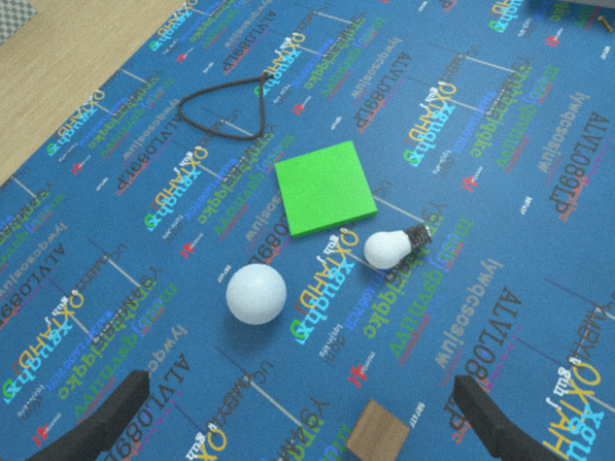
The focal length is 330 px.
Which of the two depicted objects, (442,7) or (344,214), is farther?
(442,7)

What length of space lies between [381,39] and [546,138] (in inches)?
7.24

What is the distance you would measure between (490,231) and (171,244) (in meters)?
0.261

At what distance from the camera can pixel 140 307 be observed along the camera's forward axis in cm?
27.6

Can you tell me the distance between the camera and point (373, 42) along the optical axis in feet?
1.111

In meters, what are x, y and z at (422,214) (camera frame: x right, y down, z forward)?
(0.091, -0.013, 0.265)

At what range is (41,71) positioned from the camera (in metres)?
1.893

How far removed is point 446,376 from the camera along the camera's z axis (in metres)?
0.223

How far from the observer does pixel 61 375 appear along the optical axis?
266 mm

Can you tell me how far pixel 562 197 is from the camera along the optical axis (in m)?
0.252

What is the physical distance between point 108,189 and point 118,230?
5.0 cm

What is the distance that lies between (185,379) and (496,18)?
0.431 m

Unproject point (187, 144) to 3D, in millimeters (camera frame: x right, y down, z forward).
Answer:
(-121, -88, 330)

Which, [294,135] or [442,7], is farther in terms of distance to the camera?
[442,7]

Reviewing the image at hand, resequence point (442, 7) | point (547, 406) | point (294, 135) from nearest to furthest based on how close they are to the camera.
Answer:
point (547, 406) < point (294, 135) < point (442, 7)

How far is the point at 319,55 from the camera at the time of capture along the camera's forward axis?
0.344 m

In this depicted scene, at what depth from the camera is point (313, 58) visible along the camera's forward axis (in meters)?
0.344
